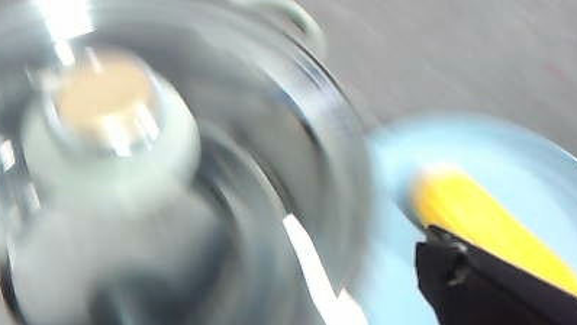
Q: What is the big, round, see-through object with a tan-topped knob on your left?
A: It looks like a glass pot lid.
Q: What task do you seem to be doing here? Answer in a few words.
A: Moving food between a pot and a plate, probably
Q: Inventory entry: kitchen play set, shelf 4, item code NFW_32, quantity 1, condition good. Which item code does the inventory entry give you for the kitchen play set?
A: The item code is NFW_32.
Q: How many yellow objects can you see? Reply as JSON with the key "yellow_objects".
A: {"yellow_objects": 1}
Q: How far is the fingertip position from the lid at x=96, y=205? Give it in cm. Return JSON.
A: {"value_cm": 14.9}
